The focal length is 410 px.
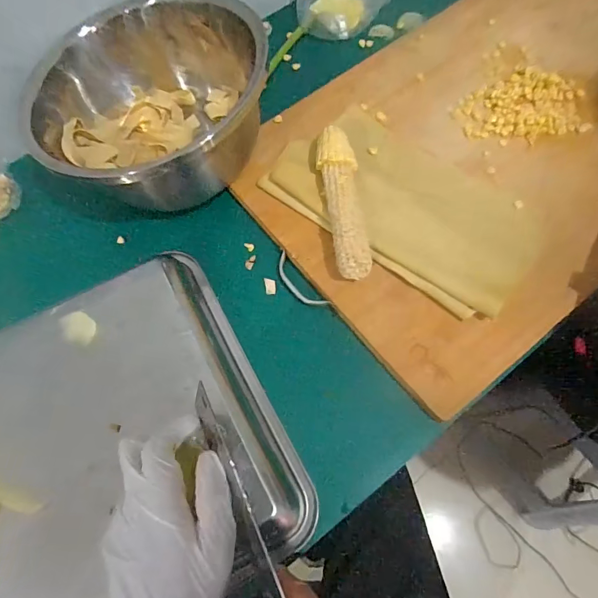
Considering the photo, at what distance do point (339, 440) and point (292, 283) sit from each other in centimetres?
17.7

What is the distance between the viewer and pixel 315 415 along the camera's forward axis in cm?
41.5

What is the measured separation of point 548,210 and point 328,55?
39.1 cm

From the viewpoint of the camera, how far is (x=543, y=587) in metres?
1.030

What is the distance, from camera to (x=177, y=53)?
0.526m

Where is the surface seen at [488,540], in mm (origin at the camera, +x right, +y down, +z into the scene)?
(495, 631, 1059)

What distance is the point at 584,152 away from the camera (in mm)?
513

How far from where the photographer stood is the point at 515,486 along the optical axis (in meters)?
1.045

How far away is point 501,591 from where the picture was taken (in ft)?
3.375

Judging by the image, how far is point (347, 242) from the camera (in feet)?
1.377

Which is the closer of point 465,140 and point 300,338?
point 300,338

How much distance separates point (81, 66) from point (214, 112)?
6.40 inches

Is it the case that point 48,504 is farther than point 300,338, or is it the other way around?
point 300,338

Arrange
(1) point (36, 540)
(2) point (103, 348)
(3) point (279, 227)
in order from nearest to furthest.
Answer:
(1) point (36, 540), (2) point (103, 348), (3) point (279, 227)

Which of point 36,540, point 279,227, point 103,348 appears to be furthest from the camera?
point 279,227

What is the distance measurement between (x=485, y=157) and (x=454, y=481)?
0.902 m

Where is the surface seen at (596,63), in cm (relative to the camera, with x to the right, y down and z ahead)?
(42.1, -33.3, 60.0)

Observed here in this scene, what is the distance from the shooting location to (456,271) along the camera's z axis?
1.451 feet

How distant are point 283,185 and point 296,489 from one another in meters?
0.335

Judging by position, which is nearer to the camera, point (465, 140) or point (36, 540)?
point (36, 540)

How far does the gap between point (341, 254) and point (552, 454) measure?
99.0cm

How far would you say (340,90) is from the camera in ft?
1.849

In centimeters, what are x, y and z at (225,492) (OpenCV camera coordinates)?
(-5.3, 13.8, 28.6)
